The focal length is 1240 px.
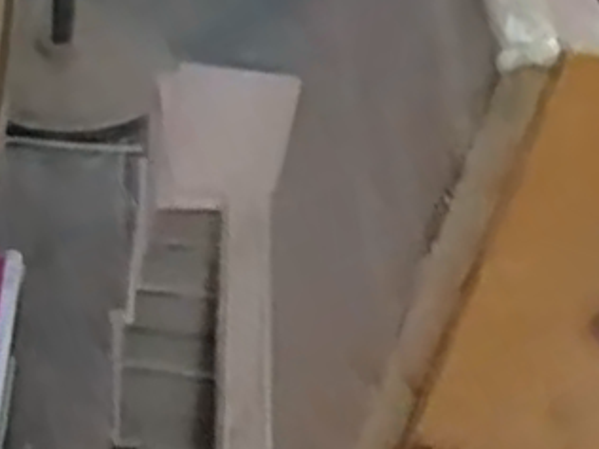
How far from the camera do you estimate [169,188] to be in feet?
3.149

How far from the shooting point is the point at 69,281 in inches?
64.97

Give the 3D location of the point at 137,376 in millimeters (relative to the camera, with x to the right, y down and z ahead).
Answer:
(-143, 135, 1092)

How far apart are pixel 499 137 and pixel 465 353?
0.091 meters

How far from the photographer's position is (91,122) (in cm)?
186.3

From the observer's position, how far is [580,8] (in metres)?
0.412

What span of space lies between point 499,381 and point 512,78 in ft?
0.419

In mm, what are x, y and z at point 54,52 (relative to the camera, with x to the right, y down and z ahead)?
(-374, -264, 1858)

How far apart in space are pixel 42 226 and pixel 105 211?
0.089m

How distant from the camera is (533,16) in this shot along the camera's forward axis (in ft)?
1.311

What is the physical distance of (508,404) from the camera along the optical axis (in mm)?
471

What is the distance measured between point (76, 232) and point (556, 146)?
52.24 inches

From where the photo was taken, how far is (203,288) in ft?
3.384

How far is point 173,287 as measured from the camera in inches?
40.45

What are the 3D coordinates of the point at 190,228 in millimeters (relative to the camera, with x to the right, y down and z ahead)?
(-87, 3, 986)

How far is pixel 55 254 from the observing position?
1.648 metres
